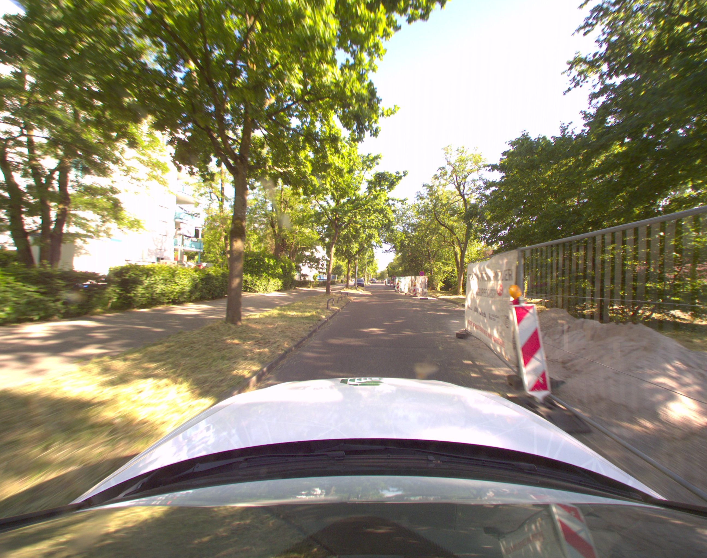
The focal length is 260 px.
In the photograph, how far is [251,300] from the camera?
47.0 feet

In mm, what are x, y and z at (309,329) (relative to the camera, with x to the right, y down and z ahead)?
(-1375, 1449, 7432)

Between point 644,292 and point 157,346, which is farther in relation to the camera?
point 644,292

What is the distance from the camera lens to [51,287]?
6657 millimetres

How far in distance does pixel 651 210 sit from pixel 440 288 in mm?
30276

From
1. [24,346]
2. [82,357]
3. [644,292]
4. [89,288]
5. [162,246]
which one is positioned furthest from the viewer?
[162,246]

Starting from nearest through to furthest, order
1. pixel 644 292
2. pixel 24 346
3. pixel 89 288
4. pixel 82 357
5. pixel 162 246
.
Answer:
pixel 82 357 < pixel 24 346 < pixel 89 288 < pixel 644 292 < pixel 162 246

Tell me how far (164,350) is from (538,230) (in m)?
12.0

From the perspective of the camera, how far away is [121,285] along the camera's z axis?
8.84m

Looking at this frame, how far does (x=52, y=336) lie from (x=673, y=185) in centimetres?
1497

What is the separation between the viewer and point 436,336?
713 cm

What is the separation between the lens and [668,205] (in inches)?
284

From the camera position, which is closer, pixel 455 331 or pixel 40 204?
pixel 455 331

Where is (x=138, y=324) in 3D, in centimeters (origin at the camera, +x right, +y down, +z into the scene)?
(-570, 120, 684)

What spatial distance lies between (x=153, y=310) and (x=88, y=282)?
2.13m

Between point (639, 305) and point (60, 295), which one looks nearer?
point (60, 295)

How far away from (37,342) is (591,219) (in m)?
15.5

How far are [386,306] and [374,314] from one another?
11.2ft

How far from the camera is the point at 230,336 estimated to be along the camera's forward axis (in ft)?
18.2

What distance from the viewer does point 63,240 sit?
1088 centimetres

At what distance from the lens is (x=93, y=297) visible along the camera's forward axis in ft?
25.0

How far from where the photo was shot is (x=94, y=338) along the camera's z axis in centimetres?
535

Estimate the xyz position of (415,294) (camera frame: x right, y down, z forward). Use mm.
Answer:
(5436, 1582, 25433)
